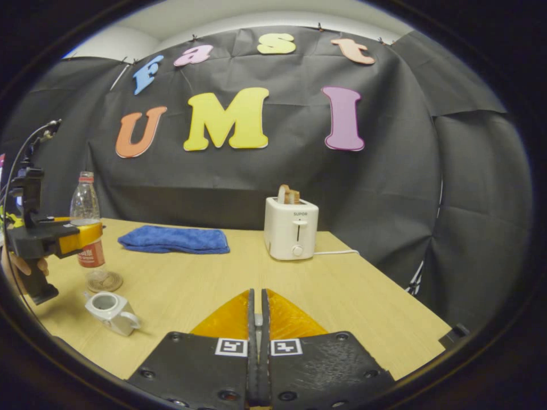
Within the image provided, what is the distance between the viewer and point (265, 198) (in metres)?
0.690

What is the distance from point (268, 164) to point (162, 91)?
716 mm

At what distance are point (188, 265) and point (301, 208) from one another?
31.9 cm

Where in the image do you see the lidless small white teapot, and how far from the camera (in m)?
[111,311], 0.121 m

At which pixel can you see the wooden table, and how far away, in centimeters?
(212,279), 35.4 centimeters

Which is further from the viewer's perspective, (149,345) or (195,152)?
(195,152)

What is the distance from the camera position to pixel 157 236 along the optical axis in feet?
1.674

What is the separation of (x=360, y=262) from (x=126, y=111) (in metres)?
1.269

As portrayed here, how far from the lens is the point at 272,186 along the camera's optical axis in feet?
2.224

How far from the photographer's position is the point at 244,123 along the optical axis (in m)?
0.641

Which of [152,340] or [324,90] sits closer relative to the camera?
[152,340]

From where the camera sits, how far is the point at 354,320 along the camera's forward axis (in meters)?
0.227

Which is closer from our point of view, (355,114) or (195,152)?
(355,114)

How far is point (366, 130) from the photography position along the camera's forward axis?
0.575 m

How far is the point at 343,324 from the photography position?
0.725ft

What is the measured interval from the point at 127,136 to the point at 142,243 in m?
0.657

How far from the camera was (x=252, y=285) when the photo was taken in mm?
343

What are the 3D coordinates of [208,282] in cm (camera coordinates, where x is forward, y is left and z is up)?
(34.0, 13.2, -17.9)

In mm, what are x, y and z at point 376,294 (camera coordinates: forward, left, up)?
(300, -217, -197)
